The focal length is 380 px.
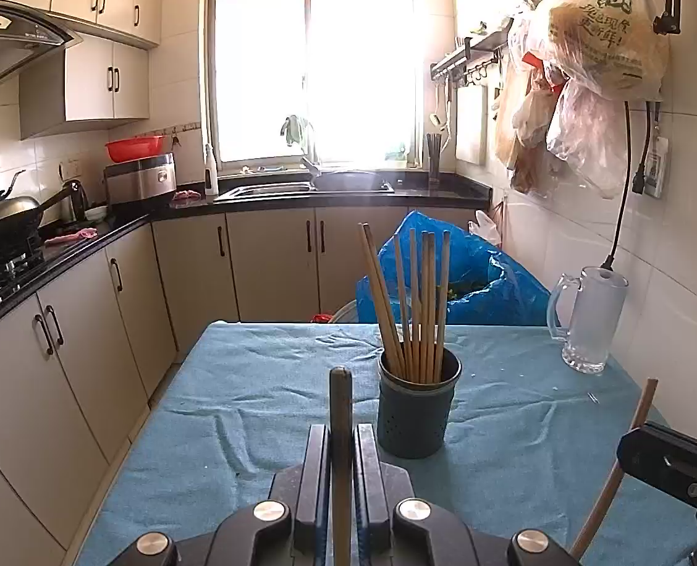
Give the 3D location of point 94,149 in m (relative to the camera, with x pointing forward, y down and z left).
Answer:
(1.671, -0.795, 1.382)

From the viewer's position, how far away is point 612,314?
465mm

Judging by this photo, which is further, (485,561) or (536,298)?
(536,298)

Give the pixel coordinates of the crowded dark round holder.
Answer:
(416, 413)

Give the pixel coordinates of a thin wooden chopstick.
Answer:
(342, 518)

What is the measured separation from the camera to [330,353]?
555 mm

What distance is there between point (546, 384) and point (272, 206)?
1244mm

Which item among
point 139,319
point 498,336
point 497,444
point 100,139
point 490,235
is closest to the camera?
point 497,444

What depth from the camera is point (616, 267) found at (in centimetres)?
67.1

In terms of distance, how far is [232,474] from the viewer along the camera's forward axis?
0.34 metres

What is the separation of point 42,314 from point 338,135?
1662 mm

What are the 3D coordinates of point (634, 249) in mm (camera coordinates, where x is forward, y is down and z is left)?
(607, -90, -573)

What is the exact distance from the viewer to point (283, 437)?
0.39 m

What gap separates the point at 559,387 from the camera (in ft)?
1.53

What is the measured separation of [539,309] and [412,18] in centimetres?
178.4

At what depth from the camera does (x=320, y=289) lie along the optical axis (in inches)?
63.44

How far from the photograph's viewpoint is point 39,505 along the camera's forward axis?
646 mm

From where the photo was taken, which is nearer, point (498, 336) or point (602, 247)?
point (498, 336)

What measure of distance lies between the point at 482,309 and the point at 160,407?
0.57 meters
